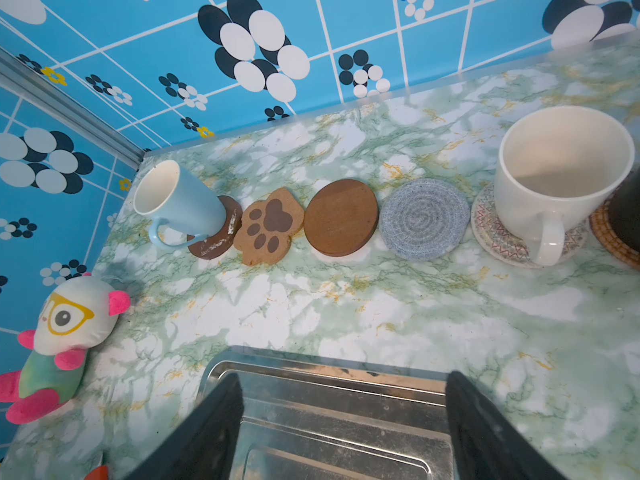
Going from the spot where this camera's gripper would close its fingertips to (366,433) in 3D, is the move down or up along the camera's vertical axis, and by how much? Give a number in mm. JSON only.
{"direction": "down", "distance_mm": 132}

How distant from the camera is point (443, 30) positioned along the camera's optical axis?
14.92 inches

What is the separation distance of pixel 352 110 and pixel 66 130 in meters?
0.636

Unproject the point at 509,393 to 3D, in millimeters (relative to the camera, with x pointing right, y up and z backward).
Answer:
(173, -131, -237)

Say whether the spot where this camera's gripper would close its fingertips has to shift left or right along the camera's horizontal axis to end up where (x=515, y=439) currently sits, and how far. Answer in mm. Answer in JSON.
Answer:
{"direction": "right", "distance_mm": 40}

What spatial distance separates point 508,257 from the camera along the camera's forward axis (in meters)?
0.271

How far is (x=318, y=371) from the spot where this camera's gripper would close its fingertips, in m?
0.234

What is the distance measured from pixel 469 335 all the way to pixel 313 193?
279 mm

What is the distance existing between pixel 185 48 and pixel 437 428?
0.625 meters

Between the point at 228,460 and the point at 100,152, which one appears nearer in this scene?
the point at 228,460

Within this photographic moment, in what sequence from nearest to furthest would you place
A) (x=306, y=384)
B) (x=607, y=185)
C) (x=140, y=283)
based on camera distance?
(x=607, y=185), (x=306, y=384), (x=140, y=283)

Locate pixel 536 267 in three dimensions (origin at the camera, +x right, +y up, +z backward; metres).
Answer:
(0.220, -0.026, -0.260)

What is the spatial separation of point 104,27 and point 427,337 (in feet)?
2.170

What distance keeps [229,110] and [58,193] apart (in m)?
0.403

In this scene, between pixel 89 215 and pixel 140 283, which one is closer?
pixel 140 283

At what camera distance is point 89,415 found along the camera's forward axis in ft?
1.446

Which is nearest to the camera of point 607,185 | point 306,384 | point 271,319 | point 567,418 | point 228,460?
point 228,460

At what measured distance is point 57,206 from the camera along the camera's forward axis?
605mm

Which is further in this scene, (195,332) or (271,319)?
(195,332)

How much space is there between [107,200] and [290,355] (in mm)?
639

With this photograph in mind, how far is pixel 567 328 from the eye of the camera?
23.6cm

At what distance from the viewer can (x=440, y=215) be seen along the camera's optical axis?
31.9cm

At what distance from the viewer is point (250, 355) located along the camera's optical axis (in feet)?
1.166

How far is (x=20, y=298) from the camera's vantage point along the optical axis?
552mm

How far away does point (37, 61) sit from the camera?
1.791 ft

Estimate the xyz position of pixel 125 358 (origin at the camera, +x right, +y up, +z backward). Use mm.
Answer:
(-315, -179, -459)

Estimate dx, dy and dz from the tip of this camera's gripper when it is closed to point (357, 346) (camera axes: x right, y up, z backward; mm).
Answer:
(37, -65, -213)
